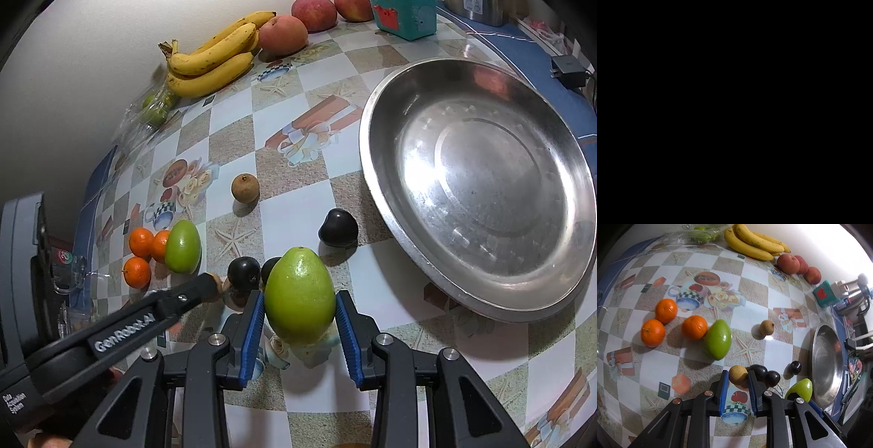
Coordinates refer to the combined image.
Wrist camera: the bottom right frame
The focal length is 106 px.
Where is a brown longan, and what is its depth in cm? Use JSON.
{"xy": [737, 374], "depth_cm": 12.3}
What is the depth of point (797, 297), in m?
0.23
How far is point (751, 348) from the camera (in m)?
0.17
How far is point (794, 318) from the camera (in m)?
0.21
